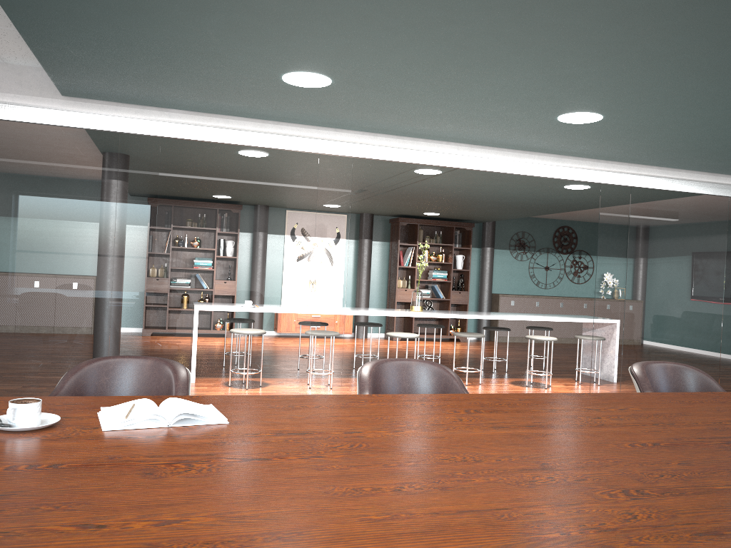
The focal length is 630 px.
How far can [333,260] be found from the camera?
4.36 meters

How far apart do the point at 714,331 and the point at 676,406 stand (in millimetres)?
3776

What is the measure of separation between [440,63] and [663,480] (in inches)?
81.6

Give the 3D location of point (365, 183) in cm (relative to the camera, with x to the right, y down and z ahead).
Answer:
(0, -97, 675)

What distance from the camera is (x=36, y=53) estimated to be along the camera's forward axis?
9.72ft

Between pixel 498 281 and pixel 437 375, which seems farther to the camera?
pixel 498 281

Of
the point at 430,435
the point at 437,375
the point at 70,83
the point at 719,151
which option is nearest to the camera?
the point at 430,435

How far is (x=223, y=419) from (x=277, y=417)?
0.15 meters

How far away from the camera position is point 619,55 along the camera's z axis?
2.60 metres

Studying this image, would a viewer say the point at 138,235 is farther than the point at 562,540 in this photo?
Yes

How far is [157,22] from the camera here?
8.21 ft

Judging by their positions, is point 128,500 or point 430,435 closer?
point 128,500

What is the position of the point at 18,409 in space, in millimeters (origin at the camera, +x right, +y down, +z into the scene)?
(-762, 298, 1389)

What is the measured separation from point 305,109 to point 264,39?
1124 millimetres

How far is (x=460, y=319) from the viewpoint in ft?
35.2

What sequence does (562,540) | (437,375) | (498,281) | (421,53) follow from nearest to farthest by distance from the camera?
(562,540) < (437,375) < (421,53) < (498,281)

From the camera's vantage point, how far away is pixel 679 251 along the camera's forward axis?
5.18 metres

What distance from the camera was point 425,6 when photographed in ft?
7.28

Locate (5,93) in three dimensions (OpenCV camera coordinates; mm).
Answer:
(-2089, -1046, 3672)

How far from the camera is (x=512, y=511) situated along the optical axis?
1052 millimetres

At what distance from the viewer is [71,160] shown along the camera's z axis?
12.7 feet

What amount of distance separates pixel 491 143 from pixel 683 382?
7.29 ft

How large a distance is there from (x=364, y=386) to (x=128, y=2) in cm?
164
